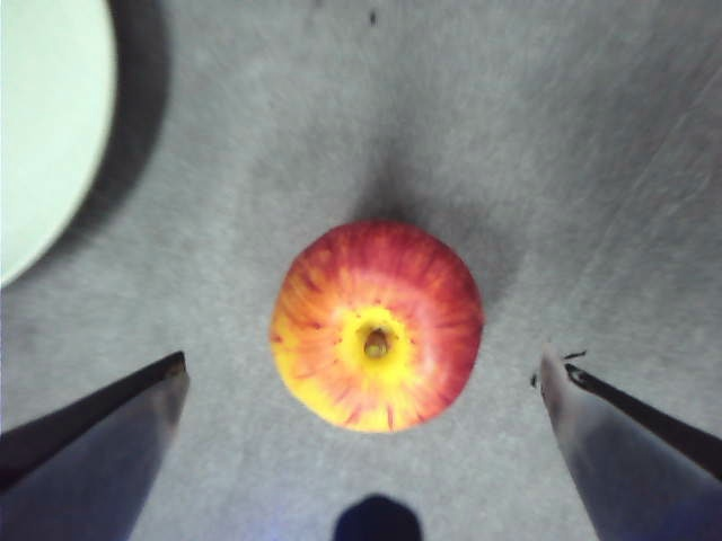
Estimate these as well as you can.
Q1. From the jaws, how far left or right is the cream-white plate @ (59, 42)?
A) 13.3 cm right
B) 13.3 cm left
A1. B

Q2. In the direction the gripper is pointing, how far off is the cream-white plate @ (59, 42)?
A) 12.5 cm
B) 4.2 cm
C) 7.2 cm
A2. A

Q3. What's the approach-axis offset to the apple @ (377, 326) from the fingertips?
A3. 2.4 cm

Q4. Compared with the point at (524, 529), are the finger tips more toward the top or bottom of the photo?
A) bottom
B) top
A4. B

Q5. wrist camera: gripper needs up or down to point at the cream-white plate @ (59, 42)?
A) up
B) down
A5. A

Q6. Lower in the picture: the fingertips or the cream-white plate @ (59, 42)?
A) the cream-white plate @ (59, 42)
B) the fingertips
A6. B

